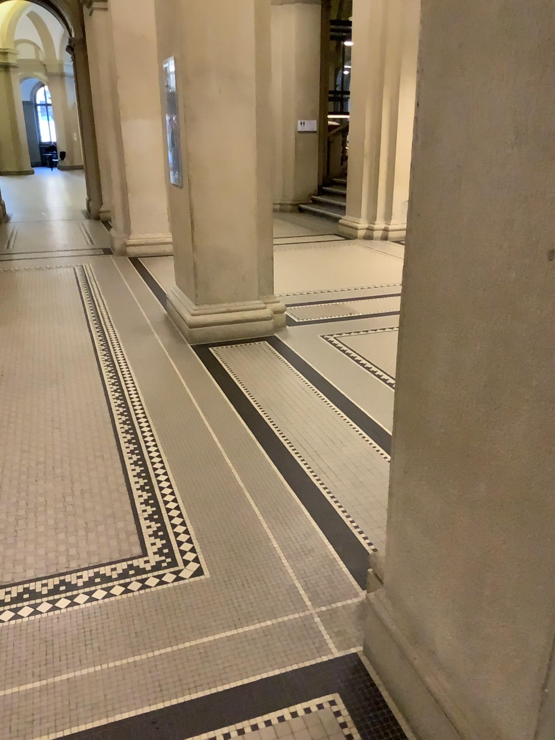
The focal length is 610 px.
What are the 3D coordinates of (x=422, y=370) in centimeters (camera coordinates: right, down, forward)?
(36, 2, 150)

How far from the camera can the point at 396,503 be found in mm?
1701

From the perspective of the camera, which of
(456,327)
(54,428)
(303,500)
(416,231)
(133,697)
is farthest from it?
(54,428)

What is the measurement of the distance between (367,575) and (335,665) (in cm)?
35

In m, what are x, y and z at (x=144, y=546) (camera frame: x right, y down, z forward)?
(-0.53, 0.74, 2.46)

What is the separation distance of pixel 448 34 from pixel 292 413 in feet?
8.54

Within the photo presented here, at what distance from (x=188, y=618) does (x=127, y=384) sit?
2.18 m

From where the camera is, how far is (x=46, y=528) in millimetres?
2566

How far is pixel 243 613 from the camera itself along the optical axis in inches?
83.6

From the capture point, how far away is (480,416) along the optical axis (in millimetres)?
1285

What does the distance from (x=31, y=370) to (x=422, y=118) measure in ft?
11.8

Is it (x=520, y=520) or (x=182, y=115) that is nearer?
(x=520, y=520)

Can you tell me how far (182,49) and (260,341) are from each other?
7.08 ft

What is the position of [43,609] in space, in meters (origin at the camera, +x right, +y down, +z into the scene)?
(-0.81, 0.86, 2.13)

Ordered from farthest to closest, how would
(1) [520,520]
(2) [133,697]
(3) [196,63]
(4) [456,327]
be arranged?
(3) [196,63] > (2) [133,697] > (4) [456,327] > (1) [520,520]

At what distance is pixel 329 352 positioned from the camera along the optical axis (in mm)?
4535

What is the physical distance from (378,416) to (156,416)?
4.27 feet

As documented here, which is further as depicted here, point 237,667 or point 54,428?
point 54,428

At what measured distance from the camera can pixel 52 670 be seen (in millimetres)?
1894

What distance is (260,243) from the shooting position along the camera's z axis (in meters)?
4.97

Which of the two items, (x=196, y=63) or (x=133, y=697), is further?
(x=196, y=63)

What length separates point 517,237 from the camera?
1115 millimetres

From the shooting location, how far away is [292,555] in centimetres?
241
